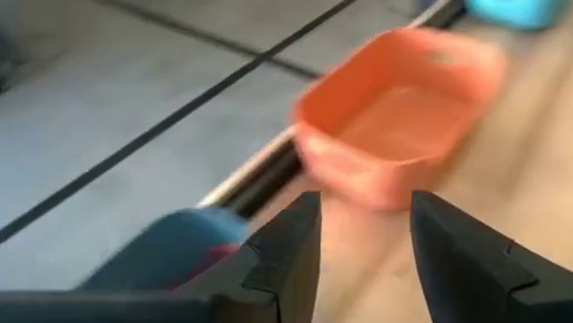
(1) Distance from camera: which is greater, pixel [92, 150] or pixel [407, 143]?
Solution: pixel [92, 150]
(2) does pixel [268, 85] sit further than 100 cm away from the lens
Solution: yes
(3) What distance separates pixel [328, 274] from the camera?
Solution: 25.4 cm
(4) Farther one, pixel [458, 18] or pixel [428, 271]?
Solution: pixel [458, 18]
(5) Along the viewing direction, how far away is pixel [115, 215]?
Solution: 153.1 cm
